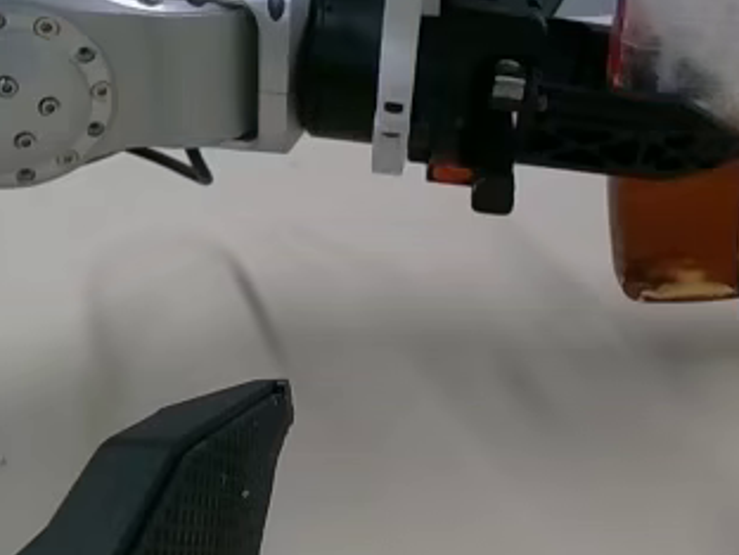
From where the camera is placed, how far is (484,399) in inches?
13.16

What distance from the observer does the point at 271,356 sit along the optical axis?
0.37 meters

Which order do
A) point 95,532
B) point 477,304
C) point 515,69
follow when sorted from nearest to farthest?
point 95,532
point 515,69
point 477,304

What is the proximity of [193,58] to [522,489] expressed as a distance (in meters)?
0.17

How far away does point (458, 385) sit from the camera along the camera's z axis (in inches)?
13.46

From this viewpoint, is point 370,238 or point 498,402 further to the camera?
point 370,238

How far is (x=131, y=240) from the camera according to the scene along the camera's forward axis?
1.488 feet

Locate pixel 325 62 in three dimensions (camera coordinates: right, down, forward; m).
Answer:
(-0.013, -0.069, 0.309)

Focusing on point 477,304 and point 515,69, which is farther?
point 477,304

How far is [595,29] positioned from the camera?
34.0 cm

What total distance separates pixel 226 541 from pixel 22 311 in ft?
1.13

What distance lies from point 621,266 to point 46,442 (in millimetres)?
212

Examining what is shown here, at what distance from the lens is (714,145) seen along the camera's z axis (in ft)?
1.00

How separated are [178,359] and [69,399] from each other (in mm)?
41

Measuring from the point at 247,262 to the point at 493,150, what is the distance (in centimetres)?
16.0

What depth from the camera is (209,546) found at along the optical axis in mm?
80

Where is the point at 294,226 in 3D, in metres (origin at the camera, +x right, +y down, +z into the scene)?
(-0.034, -0.024, 0.460)

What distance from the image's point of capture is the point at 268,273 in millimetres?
423

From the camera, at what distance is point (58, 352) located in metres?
0.38

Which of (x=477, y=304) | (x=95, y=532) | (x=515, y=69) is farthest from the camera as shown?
(x=477, y=304)

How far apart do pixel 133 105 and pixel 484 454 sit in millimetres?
157

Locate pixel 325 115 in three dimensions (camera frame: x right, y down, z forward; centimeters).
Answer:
(-1.4, -5.4, 32.1)

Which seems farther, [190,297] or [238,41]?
[190,297]
